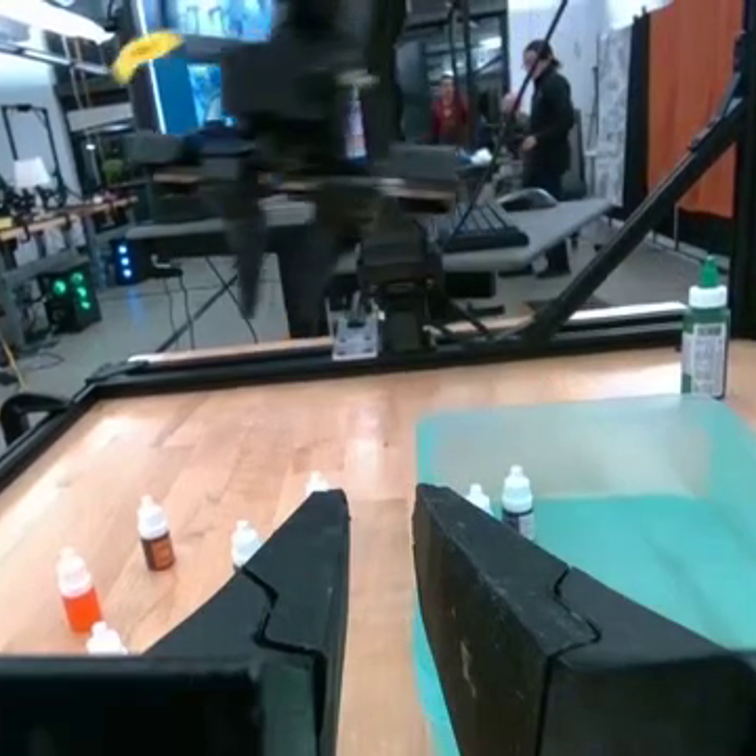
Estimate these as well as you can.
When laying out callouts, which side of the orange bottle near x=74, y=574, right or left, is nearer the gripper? Right.
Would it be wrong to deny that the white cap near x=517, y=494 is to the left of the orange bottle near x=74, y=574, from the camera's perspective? No.
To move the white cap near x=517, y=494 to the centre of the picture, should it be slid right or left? Left.
